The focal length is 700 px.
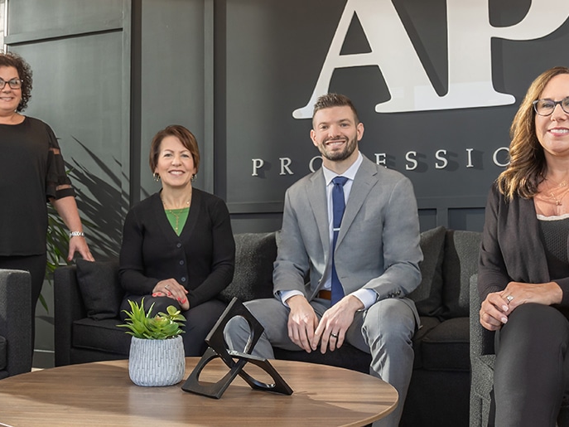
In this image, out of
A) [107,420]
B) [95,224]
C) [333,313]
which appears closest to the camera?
[107,420]

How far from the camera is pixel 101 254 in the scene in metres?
4.23

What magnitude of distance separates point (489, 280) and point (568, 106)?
0.57 m

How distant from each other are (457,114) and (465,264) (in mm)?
873

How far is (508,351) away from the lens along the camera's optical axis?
170 centimetres

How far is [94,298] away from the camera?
305 cm

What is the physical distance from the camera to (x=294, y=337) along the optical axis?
2.55 meters

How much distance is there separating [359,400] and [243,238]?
1880 millimetres

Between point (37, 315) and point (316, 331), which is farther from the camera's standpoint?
point (37, 315)

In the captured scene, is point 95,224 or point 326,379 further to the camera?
point 95,224

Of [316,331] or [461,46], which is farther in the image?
[461,46]

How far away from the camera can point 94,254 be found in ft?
13.9

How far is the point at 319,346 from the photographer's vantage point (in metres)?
2.59

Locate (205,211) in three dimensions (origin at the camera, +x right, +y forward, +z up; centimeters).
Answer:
(-35, 313, 1)

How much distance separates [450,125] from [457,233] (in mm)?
665

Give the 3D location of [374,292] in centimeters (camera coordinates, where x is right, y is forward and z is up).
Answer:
(34, 259, -29)

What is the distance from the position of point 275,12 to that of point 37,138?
1.51 m

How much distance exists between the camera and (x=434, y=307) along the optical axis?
3.09 metres

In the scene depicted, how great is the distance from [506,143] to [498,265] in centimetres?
146

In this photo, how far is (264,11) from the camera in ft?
13.0

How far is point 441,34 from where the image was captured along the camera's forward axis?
361 cm

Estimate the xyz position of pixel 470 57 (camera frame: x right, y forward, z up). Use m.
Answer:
(0.95, 3.54, 0.79)

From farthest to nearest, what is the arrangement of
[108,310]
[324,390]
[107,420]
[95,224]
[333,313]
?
[95,224]
[108,310]
[333,313]
[324,390]
[107,420]
